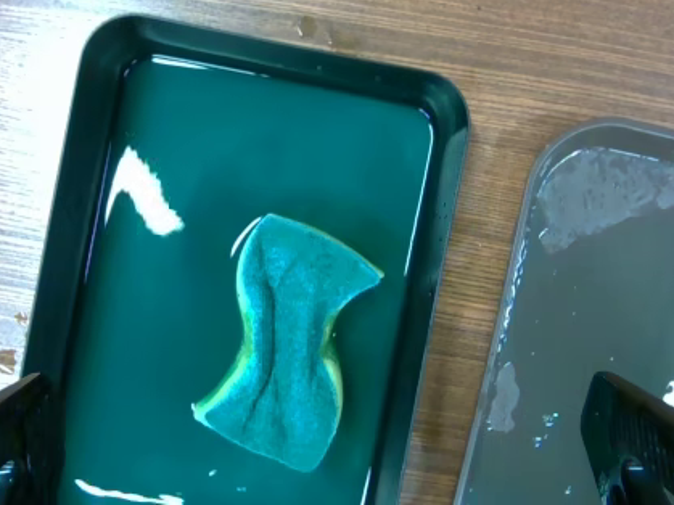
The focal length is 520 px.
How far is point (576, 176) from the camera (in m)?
0.289
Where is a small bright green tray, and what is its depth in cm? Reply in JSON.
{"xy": [84, 185], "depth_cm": 26.8}
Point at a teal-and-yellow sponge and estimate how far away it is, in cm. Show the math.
Location: (283, 346)
Opposite edges: (251, 450), (318, 228)
Size in pixels = sqrt((318 - 251)**2 + (450 - 228)**2) = 232 px
Real size ~ 11.3 cm
Distance = focal length * real size / size in pixels = 520 * 11.3 / 232 = 25.3 cm
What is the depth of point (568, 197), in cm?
28.9
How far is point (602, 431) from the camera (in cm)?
8.9
